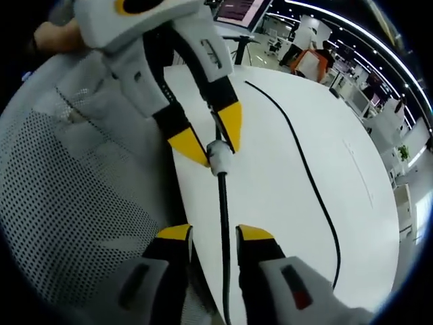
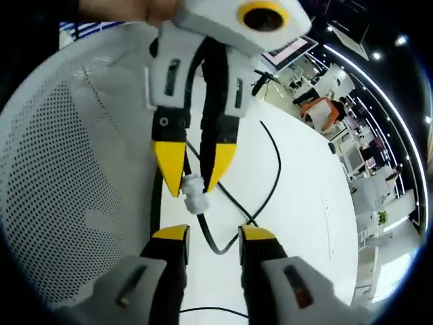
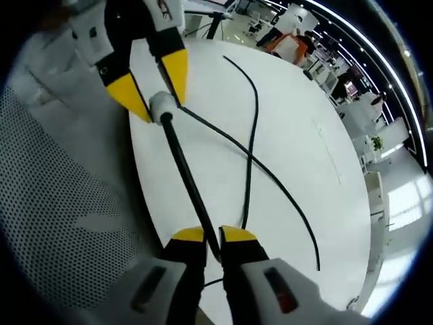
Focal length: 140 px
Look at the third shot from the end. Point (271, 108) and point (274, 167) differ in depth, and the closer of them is point (274, 167).
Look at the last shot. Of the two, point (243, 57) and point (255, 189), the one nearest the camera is point (255, 189).
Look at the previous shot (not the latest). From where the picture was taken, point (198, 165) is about 29.2cm away.
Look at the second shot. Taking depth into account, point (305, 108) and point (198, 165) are 317.8cm apart.
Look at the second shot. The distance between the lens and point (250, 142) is 39.8cm.
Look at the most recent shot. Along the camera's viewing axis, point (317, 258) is 23.6cm out.
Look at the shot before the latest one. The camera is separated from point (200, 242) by 21.9cm.
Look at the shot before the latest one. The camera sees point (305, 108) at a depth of 248.8cm.
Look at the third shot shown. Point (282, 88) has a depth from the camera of 43.5cm.
